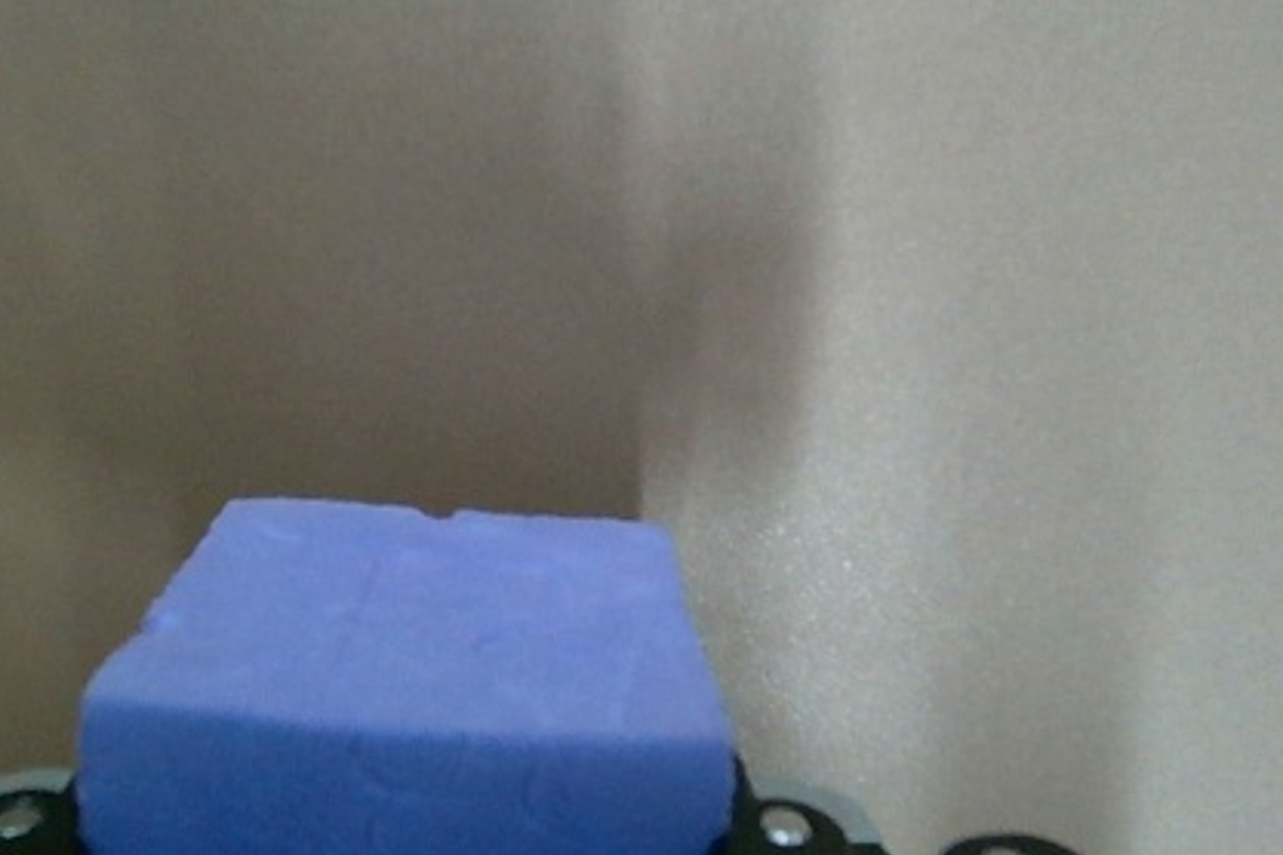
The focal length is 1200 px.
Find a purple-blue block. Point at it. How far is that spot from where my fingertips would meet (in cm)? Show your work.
Where the fingertips would meet: pixel (433, 752), depth ≈ 16.4 cm
Purple-blue block: pixel (407, 758), depth ≈ 10.8 cm
Ahead = object depth - fingertip depth = 10.8 - 16.4 = -5.6 cm
Right of the fingertips ≈ 0.1 cm
Down from the fingertips ≈ -2.1 cm
Total distance = √(ahead² + right² + down²) = √((-5.6)² + 0.1² + (-2.1)²) = 6.0 cm
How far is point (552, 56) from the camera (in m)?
0.173
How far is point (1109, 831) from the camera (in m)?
0.189
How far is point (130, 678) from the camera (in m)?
0.110
